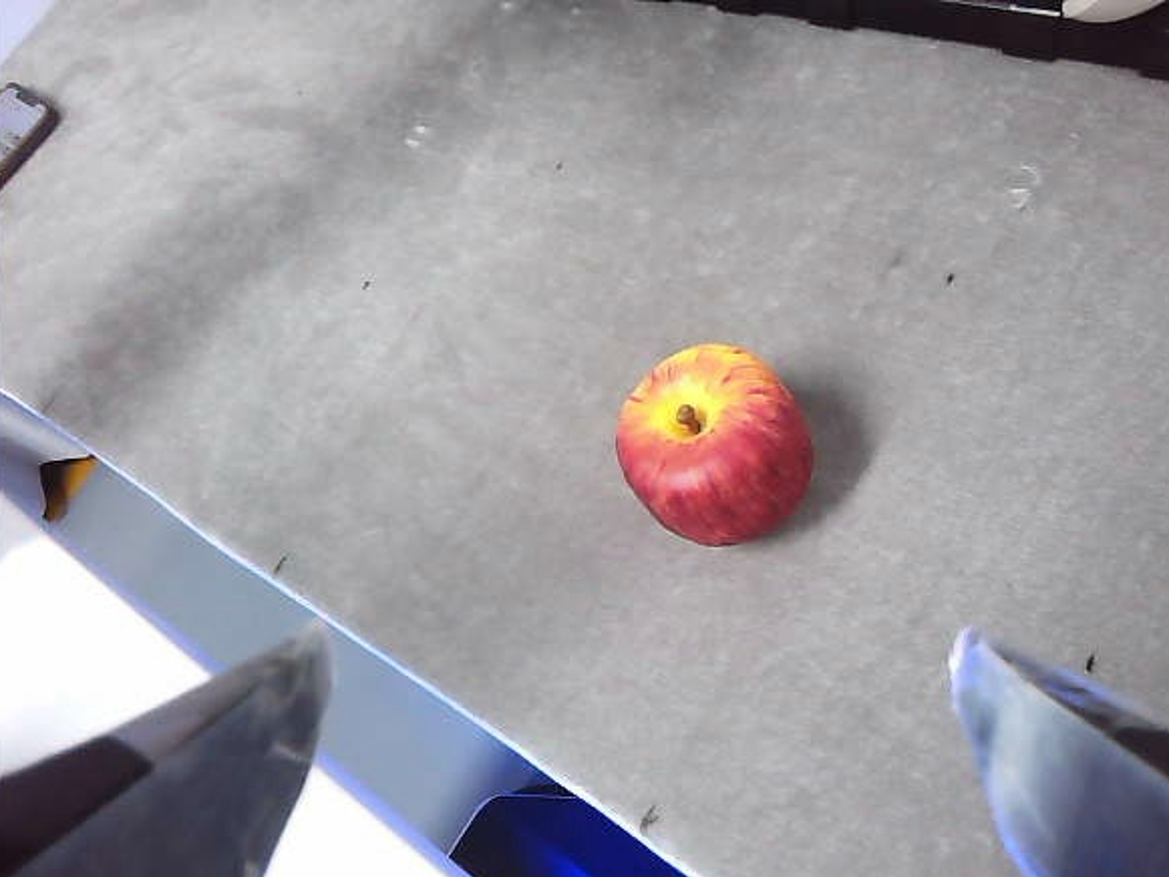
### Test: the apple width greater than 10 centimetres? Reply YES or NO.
NO.

